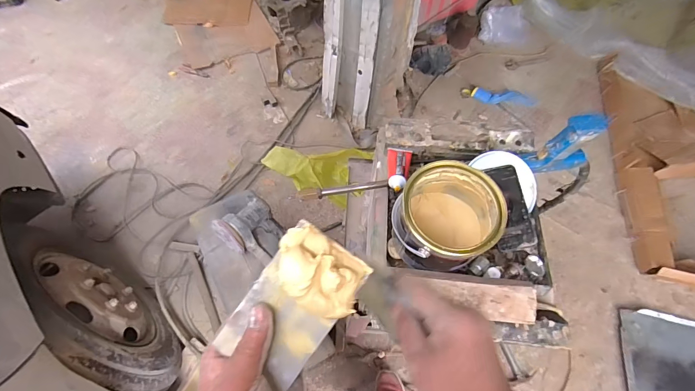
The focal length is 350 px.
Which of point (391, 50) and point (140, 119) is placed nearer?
point (391, 50)

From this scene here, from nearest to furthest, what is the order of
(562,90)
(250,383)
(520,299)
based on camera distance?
(250,383), (520,299), (562,90)

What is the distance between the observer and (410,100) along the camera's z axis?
6.640 ft

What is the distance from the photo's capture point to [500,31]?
228.0 cm

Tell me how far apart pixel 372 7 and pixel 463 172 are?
102.6 cm

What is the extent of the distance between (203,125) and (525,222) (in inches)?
67.64

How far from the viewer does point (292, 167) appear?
172.2 cm

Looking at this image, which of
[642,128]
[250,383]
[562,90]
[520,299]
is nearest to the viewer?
[250,383]

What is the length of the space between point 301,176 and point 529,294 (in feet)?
4.13

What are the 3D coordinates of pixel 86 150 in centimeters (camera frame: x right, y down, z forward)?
(-135.3, -23.5, 180.5)

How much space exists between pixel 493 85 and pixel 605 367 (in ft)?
5.00

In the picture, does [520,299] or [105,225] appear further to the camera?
[105,225]

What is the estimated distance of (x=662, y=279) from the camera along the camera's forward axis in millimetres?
1500

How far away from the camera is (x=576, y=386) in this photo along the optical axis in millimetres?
1361

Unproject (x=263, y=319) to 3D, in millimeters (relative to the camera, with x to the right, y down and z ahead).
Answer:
(-69, 101, 286)

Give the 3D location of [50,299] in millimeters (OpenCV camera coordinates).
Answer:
(-788, 276, 916)

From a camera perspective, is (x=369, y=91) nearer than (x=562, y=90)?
Yes

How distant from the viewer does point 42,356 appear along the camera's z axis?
2.211ft

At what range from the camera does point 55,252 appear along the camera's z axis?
43.82 inches

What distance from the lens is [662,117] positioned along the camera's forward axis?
1900 millimetres

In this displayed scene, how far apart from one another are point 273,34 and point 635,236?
2214mm

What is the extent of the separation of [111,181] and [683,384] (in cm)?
259.2

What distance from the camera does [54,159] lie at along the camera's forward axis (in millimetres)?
1746
